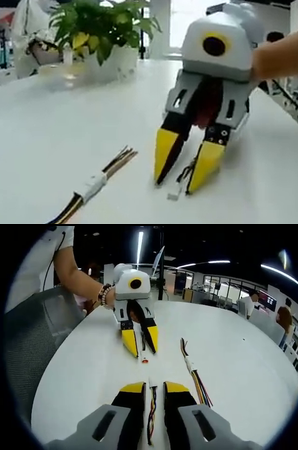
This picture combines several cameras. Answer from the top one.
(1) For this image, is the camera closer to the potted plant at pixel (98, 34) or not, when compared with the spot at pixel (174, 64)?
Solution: Yes
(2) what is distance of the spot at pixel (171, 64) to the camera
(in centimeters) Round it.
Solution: 133 cm
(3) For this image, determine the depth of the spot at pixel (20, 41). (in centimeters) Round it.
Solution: 114 cm
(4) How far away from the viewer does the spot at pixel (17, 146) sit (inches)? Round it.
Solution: 10 in
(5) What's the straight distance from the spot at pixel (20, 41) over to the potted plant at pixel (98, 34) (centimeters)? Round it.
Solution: 94 cm
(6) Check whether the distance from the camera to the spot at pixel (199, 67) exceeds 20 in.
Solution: No
